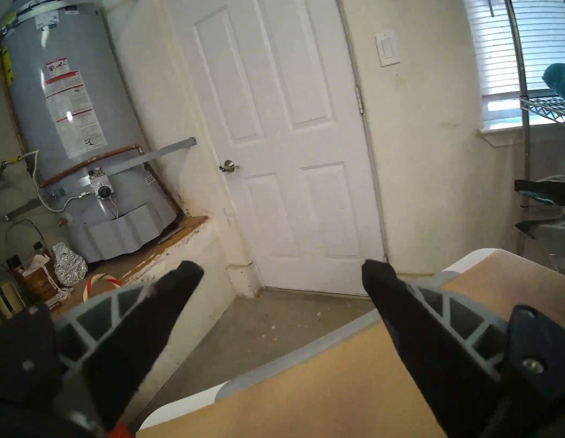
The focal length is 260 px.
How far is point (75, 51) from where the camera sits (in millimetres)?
1007

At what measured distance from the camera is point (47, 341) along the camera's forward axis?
0.051m

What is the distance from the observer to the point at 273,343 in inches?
54.02

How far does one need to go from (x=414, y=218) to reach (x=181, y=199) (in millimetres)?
1360

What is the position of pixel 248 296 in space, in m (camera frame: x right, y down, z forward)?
(-0.224, 0.523, 1.751)

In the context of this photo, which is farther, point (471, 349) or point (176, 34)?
point (176, 34)

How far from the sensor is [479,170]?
2.874 ft

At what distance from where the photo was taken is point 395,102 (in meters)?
0.909

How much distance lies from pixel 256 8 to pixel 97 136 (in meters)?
0.938

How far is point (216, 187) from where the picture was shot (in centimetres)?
150.9

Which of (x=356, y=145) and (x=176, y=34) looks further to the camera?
(x=176, y=34)

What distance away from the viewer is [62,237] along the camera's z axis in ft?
4.037

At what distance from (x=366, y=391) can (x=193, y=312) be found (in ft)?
4.474

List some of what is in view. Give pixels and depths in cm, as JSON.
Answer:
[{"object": "white door", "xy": [285, 119], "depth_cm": 116.4}]

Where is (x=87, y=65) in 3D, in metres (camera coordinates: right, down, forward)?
(-0.960, -0.747, 1.072)

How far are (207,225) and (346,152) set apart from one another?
923mm

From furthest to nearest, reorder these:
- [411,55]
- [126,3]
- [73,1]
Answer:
[126,3], [73,1], [411,55]

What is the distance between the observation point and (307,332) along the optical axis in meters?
1.387
